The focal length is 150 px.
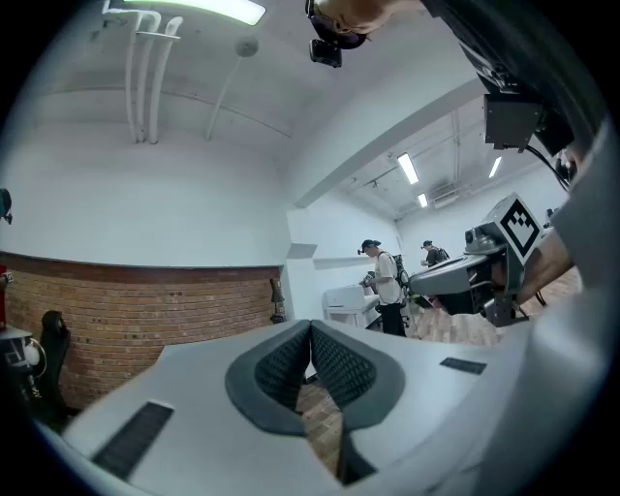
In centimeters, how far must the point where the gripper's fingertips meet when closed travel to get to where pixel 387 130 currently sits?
141.8

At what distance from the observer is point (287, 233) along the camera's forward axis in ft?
5.340

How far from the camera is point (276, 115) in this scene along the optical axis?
1519 millimetres

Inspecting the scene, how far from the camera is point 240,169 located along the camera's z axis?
1.631 metres

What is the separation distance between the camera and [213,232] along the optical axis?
49.03 inches

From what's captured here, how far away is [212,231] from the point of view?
1.242 meters

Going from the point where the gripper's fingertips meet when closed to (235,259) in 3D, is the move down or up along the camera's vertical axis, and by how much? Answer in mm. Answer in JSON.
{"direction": "down", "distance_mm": 66}

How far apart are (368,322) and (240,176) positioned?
345.8cm

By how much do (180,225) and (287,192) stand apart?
51.23 inches

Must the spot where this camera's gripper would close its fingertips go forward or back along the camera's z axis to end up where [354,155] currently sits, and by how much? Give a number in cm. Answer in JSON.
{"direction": "forward", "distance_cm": 106.2}

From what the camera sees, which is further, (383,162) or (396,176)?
(396,176)

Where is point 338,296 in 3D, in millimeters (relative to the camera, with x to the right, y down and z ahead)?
(382, 690, 1936)

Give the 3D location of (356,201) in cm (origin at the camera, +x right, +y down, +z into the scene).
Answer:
(116.8, -118.5, 360.5)

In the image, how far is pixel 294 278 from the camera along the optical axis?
165.8 centimetres

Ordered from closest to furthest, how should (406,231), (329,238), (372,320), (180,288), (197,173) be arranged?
(180,288) → (197,173) → (329,238) → (372,320) → (406,231)

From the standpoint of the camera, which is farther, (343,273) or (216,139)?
(343,273)

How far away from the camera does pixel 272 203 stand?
1812 millimetres

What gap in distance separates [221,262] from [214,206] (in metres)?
0.572

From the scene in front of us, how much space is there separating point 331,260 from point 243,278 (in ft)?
4.640

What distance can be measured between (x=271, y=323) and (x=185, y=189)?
166.9cm

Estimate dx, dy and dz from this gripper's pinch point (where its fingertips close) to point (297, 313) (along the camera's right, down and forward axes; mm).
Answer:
(-150, 686, 1430)

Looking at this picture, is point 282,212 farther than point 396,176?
No

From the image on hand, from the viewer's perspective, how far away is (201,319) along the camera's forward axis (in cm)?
106.4

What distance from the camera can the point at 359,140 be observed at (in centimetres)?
110.1

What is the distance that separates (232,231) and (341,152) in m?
1.329

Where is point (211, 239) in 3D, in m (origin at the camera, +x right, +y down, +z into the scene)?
(-0.922, -0.066, 1.216)

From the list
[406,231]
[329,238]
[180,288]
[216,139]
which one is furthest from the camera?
[406,231]
